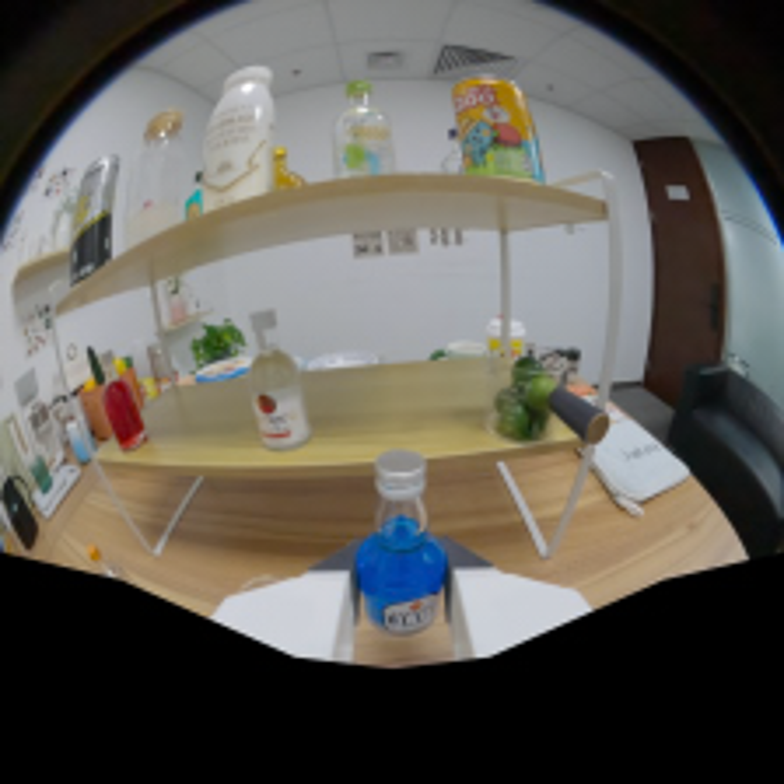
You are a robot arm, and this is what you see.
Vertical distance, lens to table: 28 cm
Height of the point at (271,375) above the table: 22 cm
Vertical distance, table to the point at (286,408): 19 cm
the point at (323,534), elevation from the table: 0 cm
